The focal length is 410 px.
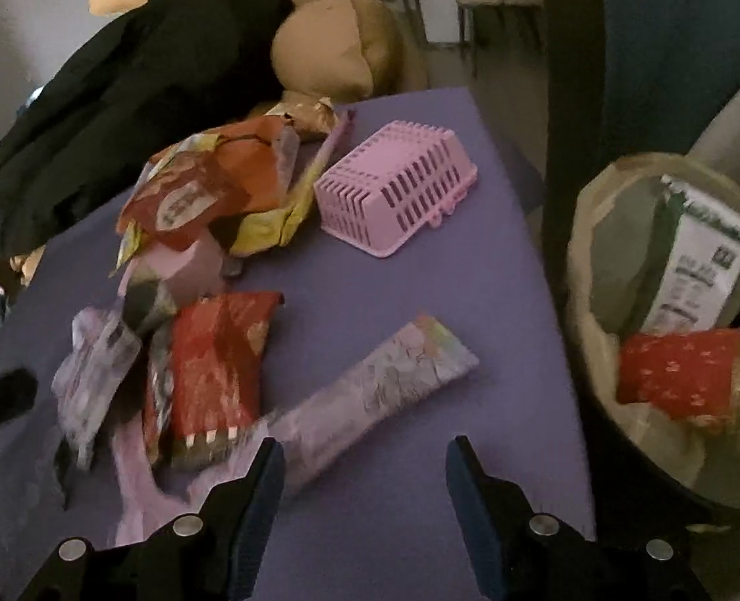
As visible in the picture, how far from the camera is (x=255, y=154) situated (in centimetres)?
26.6

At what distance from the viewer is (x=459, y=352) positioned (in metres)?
0.14

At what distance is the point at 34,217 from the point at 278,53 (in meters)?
0.41

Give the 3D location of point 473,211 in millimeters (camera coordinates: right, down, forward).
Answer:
(56, -49, 212)

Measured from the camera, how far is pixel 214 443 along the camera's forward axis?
13.7 cm

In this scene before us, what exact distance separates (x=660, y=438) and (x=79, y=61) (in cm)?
97.1

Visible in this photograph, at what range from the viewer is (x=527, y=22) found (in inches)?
77.04

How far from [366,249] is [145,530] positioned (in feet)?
0.55

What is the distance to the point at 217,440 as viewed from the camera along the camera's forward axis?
13.7 centimetres

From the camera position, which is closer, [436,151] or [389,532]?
[389,532]

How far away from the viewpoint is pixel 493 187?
22.2 cm

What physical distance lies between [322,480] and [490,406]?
6.6 cm

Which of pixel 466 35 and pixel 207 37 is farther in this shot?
pixel 466 35

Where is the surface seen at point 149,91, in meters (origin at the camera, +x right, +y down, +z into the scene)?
(-0.294, -0.295, 0.444)

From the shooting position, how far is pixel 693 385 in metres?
0.17

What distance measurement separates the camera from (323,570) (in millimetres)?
112

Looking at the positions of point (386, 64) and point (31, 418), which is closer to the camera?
point (31, 418)

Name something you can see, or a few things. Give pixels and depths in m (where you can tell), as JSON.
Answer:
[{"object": "long pale lilac wrapper", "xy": [384, 385], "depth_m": 0.136}, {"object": "pink slotted basket", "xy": [397, 194], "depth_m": 0.195}, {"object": "crumpled lilac wrapper", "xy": [94, 365], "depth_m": 0.155}, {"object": "green-and-white pouch", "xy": [700, 273], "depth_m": 0.200}, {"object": "lined trash bin", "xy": [594, 273]}, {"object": "red snack packet", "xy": [219, 378], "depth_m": 0.146}]
